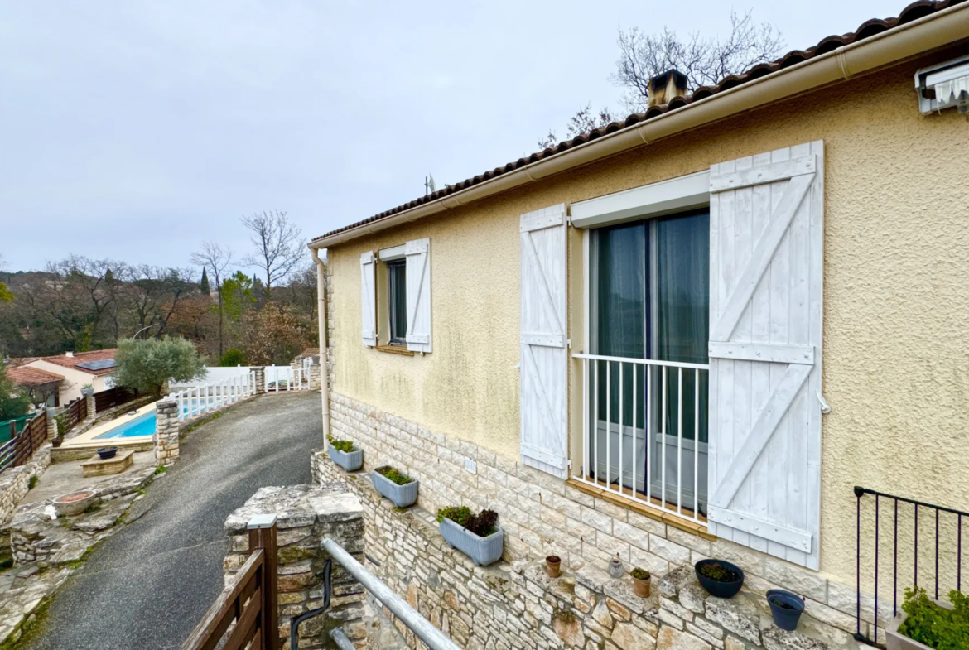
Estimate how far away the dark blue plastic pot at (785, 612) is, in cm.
241.4
